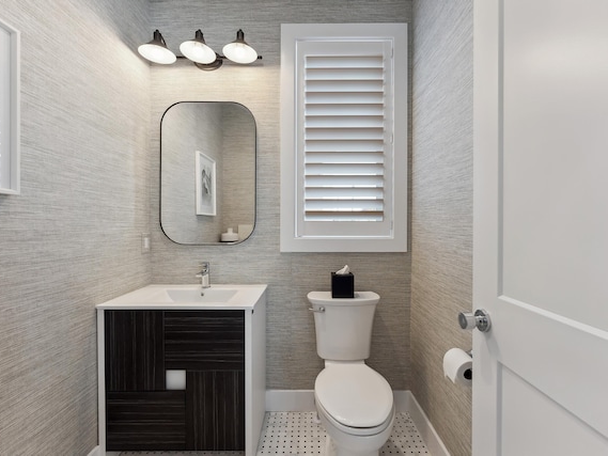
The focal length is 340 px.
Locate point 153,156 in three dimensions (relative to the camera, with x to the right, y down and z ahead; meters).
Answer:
(-0.94, -0.45, 2.15)

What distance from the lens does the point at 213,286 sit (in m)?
2.06

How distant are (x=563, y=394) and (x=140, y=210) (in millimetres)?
2076

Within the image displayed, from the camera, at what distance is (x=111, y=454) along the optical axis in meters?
1.68

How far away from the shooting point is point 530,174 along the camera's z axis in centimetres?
69

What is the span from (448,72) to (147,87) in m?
1.72

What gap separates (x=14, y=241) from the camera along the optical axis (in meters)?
1.17

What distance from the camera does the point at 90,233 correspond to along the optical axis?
1.57 meters

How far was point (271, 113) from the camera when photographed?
2109mm

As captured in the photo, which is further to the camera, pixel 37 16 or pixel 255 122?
pixel 255 122

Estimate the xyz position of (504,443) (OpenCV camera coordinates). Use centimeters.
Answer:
(46, 50, 78)

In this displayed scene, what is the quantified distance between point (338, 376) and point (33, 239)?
1.39m

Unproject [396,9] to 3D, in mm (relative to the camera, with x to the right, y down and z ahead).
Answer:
(566, -1331, 2058)

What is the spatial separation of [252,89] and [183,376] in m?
1.65

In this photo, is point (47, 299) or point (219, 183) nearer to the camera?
point (47, 299)

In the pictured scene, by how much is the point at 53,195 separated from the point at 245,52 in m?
1.24

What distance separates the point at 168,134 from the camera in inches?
83.8

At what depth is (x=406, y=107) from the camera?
2040mm

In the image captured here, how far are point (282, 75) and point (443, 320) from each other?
1.64 meters

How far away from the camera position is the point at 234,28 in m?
2.10
